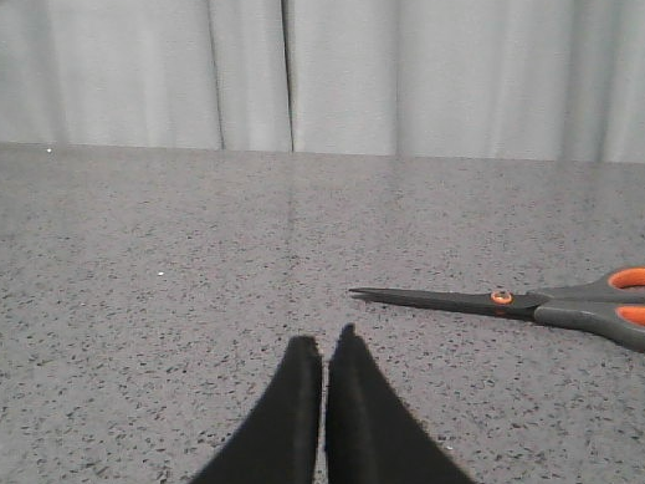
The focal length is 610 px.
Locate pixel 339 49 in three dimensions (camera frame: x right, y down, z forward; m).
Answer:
(0.016, -0.179, 0.561)

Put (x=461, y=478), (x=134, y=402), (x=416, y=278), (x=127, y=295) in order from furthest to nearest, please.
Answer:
1. (x=416, y=278)
2. (x=127, y=295)
3. (x=134, y=402)
4. (x=461, y=478)

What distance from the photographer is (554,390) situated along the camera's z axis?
270 mm

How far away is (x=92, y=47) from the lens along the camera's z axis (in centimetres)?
58.7

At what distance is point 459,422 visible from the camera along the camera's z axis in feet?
0.82

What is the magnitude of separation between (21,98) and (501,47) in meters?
0.47

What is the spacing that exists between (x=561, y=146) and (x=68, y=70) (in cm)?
48.5

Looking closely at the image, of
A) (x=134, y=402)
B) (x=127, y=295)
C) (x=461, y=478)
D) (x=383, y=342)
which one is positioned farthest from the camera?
(x=127, y=295)

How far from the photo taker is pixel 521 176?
21.45 inches

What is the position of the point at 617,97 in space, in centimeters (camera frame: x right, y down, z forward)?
(27.4, -13.4, 56.7)

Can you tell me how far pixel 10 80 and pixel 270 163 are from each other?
0.27m

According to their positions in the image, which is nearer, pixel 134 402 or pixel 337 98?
pixel 134 402

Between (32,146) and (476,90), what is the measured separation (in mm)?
442

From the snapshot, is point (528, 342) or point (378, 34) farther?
point (378, 34)

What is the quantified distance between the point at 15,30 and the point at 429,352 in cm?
51.8

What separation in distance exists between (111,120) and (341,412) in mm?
582

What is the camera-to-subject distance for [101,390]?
10.51 inches

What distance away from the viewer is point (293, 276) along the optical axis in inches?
14.34

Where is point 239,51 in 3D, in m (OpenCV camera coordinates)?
(-0.079, -0.181, 0.574)

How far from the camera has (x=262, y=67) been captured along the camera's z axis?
57.3cm

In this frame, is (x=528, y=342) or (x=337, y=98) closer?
(x=528, y=342)

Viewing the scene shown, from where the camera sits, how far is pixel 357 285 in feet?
1.16

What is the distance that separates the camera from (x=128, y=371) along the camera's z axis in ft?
0.92
